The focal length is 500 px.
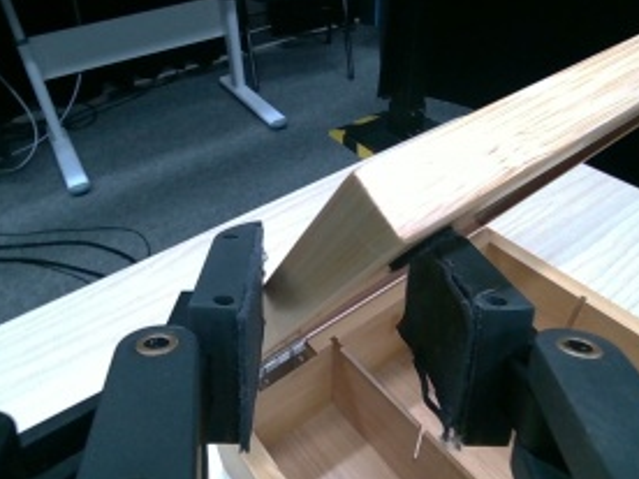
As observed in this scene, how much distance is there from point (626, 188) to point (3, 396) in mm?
593

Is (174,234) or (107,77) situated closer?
(174,234)

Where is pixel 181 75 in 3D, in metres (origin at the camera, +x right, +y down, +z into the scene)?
(-0.685, -0.816, 2.461)

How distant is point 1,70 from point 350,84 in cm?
148.1

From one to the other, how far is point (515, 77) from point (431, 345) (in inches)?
55.02

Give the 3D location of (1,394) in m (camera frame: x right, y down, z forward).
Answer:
(-0.231, 0.113, 0.351)

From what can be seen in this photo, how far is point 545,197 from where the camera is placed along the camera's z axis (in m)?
0.516

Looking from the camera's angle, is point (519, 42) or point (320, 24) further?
point (320, 24)

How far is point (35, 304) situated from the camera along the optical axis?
1.297 meters

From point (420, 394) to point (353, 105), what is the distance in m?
1.956

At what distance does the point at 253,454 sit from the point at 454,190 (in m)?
0.191

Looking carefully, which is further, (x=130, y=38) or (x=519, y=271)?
(x=130, y=38)

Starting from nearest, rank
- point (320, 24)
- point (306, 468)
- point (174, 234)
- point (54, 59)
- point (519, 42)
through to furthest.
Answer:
1. point (306, 468)
2. point (519, 42)
3. point (174, 234)
4. point (54, 59)
5. point (320, 24)

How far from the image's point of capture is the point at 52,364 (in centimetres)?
37.0

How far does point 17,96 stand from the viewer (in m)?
2.007

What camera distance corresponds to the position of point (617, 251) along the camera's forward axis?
0.456m

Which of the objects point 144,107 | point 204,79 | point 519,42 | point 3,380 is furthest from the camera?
point 204,79

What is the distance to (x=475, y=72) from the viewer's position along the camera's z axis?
144.2cm

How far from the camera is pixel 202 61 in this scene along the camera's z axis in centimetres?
256.1

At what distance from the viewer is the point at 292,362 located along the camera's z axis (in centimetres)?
28.2

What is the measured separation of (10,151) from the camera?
68.68 inches

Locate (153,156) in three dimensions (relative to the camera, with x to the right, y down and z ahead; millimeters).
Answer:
(-628, -316, 1876)

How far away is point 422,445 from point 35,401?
0.883ft
